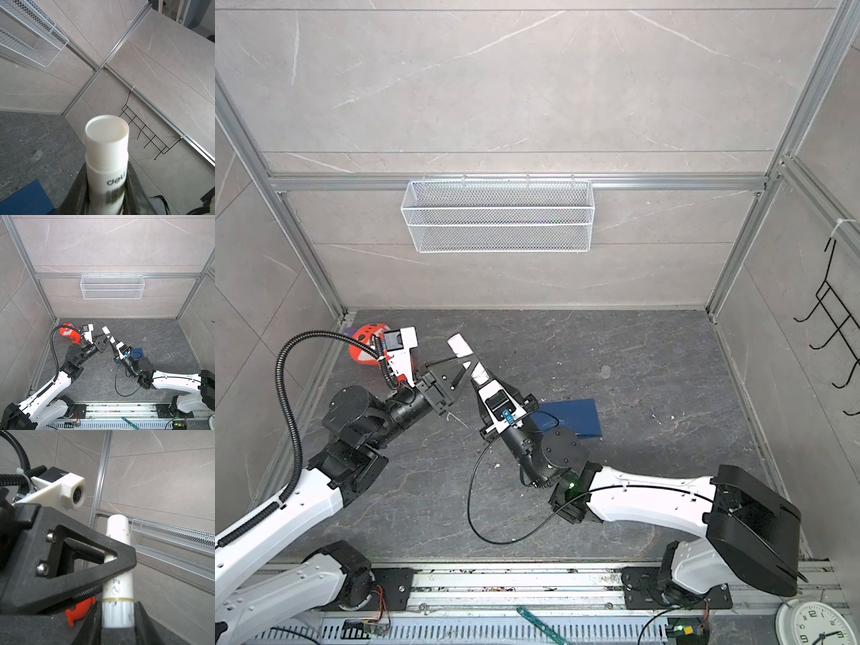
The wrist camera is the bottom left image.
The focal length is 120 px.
Right now, the glue stick @ (117, 578) is 2.2cm from the gripper tips.
